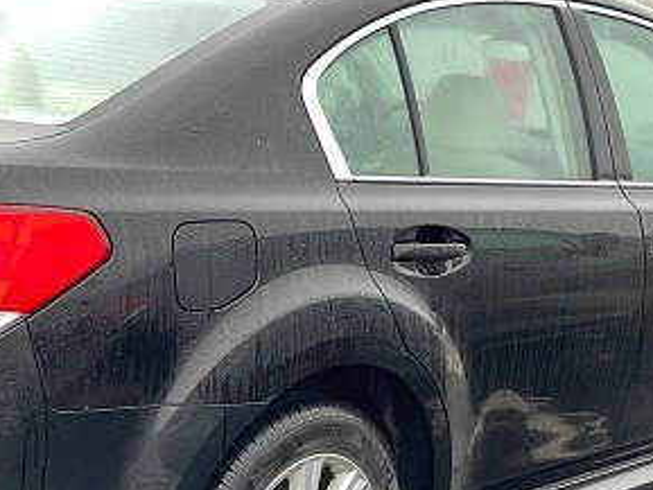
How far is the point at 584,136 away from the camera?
379 centimetres

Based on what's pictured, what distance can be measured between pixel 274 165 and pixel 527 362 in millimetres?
903

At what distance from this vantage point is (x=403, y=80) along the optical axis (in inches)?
131

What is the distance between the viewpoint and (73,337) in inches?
98.4

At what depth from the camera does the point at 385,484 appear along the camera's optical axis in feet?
10.4

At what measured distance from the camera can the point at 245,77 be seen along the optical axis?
2.98 meters

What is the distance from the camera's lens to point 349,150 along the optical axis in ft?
10.3

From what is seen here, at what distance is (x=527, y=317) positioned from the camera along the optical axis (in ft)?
11.3

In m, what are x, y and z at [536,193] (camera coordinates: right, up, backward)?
(0.51, 0.13, -3.54)

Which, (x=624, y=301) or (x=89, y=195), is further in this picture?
(x=624, y=301)

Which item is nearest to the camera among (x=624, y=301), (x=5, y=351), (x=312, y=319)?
(x=5, y=351)

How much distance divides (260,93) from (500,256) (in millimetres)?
732

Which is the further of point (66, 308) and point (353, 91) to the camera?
point (353, 91)

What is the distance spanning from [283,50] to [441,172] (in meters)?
0.50

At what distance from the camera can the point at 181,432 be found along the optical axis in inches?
105

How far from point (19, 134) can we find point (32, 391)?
0.55 metres

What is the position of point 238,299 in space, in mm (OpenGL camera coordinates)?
(-172, -106, -2764)

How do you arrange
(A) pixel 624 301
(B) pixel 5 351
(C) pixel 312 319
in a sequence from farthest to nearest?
(A) pixel 624 301 > (C) pixel 312 319 > (B) pixel 5 351

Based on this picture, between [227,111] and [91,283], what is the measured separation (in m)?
0.56

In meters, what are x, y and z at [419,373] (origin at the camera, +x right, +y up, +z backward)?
(0.20, -0.28, -3.14)

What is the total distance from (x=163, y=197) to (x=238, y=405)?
0.43m

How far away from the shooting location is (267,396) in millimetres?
2797

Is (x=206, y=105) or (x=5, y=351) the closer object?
(x=5, y=351)
